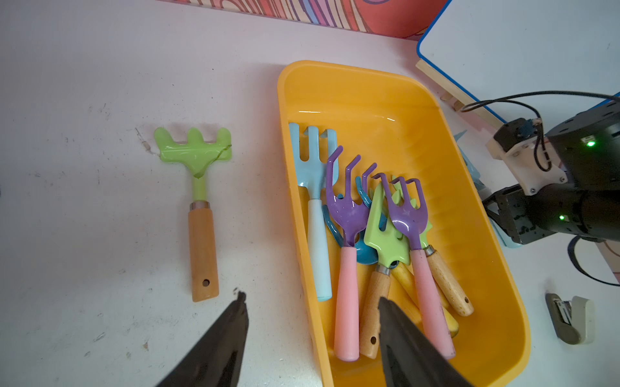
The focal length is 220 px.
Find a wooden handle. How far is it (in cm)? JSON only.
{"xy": [205, 284], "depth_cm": 19.9}
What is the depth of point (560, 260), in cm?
40.5
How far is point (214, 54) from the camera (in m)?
0.311
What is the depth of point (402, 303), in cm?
27.1
